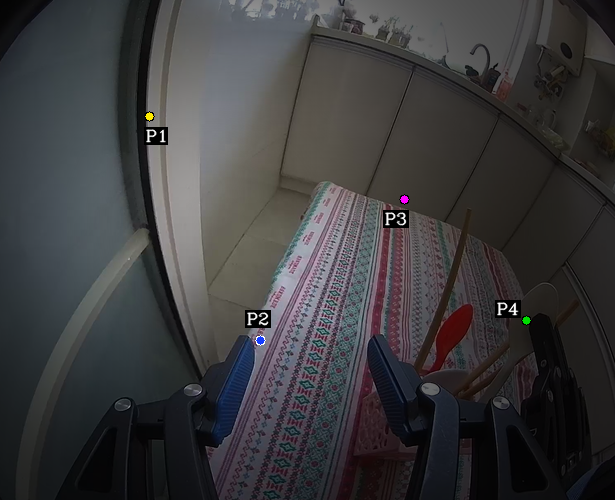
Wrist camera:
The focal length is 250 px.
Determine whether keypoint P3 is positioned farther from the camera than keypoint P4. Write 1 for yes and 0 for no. 1
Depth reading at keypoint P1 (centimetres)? Approx. 12.8cm
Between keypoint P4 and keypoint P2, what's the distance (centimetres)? Approx. 26.6cm
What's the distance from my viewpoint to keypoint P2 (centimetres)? Approx. 27.2cm
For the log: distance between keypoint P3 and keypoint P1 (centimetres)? Approx. 110.1cm
